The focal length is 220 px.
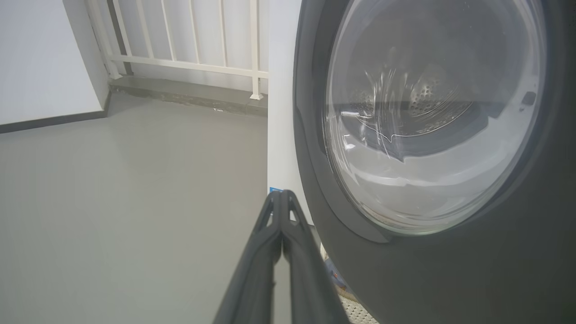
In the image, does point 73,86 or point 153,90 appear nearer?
point 73,86

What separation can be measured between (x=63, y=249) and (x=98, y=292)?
189mm

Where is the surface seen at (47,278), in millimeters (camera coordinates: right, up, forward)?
(-558, -287, 484)

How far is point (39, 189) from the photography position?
2.332 ft

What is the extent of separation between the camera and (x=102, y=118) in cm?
115.4

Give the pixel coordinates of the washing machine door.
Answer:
(450,269)

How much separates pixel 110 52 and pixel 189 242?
1.335m

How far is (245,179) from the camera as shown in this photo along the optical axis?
82.0 cm

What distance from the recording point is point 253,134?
110.6cm

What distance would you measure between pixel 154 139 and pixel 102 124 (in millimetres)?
338

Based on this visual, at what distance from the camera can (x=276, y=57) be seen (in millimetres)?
430

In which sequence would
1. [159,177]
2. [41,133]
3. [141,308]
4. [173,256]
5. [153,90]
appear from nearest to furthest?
[141,308], [173,256], [159,177], [41,133], [153,90]

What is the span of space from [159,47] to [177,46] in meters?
0.116

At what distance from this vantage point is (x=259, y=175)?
0.844 meters

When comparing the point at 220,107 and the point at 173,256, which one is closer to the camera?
the point at 173,256

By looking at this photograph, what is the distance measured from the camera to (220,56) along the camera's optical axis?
1.215m

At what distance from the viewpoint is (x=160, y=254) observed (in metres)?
0.562

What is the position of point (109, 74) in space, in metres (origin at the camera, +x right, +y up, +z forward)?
(-1.053, 0.491, 1.291)
